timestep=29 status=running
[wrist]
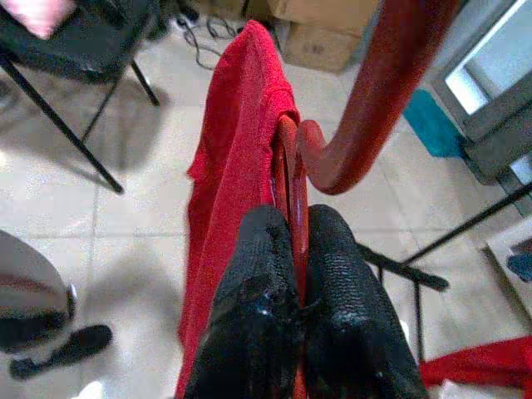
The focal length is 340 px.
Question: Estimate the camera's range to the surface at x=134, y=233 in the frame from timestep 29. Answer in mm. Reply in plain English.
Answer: Maybe 883 millimetres.

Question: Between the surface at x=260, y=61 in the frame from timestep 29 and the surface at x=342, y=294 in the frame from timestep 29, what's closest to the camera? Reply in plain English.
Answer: Going with the surface at x=342, y=294 in the frame from timestep 29.

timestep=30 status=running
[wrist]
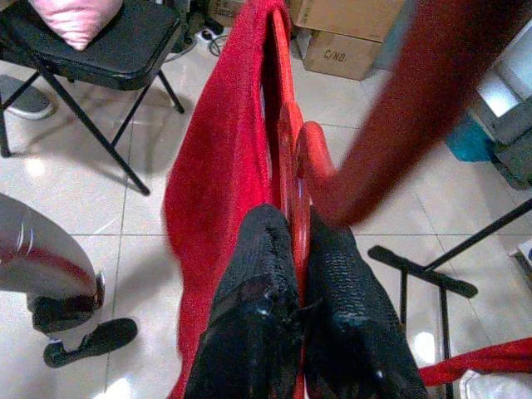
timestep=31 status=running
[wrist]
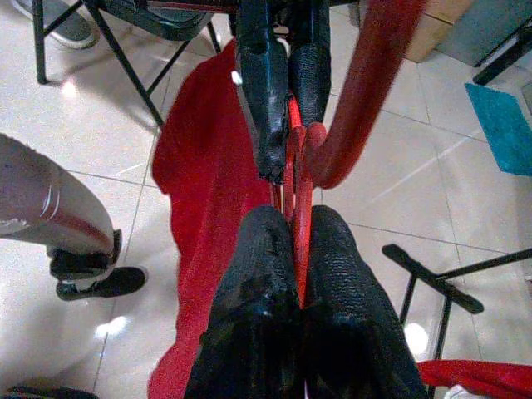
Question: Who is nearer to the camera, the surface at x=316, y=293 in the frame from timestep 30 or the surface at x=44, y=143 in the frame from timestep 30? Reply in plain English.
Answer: I'd say the surface at x=316, y=293 in the frame from timestep 30.

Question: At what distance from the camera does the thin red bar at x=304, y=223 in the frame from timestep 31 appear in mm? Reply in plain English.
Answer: The thin red bar at x=304, y=223 in the frame from timestep 31 sits about 73 millimetres away.

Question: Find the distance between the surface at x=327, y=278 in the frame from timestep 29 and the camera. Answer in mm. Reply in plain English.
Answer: Its depth is about 64 millimetres.

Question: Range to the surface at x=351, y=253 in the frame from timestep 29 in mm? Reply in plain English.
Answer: Depth: 69 millimetres.

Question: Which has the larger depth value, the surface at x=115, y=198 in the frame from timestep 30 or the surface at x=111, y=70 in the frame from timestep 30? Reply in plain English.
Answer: I'd go with the surface at x=115, y=198 in the frame from timestep 30.

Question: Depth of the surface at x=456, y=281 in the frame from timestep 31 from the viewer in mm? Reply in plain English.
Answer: It's about 1070 millimetres away.

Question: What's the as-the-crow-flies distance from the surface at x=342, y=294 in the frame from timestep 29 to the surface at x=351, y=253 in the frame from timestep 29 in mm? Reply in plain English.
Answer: The distance is about 11 millimetres.

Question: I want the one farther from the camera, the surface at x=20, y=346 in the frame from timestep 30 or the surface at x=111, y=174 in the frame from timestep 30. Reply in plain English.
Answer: The more distant is the surface at x=111, y=174 in the frame from timestep 30.

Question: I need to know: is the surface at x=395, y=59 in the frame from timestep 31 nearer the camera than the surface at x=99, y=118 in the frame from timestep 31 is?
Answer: yes

